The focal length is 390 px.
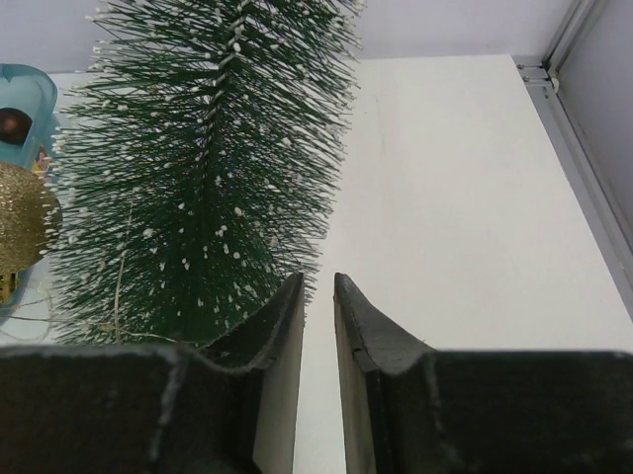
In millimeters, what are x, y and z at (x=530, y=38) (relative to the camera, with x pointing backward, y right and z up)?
(-589, 323, 312)

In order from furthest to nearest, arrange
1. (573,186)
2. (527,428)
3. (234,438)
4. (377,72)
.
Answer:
(377,72) → (573,186) → (234,438) → (527,428)

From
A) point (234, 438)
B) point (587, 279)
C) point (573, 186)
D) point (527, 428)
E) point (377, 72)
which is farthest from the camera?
point (377, 72)

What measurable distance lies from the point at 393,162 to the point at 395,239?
11.3 cm

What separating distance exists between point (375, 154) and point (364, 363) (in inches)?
17.88

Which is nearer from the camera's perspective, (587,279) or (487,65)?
(587,279)

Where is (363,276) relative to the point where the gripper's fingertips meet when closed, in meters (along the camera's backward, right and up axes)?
(-0.263, 0.046, -0.022)

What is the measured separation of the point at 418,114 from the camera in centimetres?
53.3

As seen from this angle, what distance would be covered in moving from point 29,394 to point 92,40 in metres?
0.709

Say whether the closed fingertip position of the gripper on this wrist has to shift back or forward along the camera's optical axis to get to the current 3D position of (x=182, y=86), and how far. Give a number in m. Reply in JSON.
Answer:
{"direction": "back", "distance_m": 0.019}

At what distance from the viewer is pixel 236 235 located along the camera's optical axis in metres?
0.153

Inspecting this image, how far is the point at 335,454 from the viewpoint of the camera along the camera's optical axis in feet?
1.087

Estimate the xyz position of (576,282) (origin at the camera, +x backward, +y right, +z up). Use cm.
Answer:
(-40.5, 27.0, -4.5)

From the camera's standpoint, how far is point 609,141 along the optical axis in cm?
50.9

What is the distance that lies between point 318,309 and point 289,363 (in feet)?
0.989

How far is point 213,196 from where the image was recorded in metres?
0.146

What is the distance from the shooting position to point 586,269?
1.354 ft

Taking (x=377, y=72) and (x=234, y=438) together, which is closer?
(x=234, y=438)

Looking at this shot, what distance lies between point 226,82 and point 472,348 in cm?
34.0

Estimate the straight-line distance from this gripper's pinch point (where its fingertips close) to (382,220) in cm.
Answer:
30.8

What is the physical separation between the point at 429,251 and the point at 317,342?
15.8 cm

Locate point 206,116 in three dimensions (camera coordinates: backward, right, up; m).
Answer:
(-0.135, -0.040, 0.044)

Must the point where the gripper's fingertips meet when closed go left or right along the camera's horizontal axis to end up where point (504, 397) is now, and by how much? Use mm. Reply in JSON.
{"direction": "right", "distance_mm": 16}

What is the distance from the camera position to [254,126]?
141 millimetres

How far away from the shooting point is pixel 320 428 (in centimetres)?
34.2

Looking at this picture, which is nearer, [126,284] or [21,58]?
[126,284]

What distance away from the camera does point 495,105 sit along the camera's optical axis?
1.766ft
